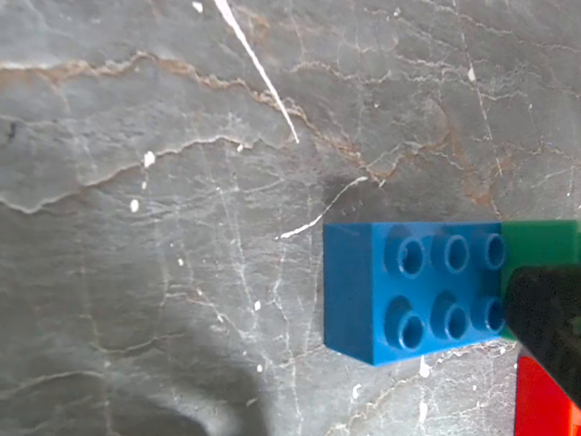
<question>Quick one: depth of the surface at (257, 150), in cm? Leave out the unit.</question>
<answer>10</answer>
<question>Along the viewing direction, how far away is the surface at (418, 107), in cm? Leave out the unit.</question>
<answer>13</answer>
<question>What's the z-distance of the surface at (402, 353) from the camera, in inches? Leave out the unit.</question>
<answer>4</answer>
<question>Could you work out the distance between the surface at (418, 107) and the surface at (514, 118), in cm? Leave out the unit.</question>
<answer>5</answer>
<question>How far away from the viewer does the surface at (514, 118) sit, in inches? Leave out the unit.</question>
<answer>6</answer>
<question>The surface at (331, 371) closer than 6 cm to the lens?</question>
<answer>Nope</answer>
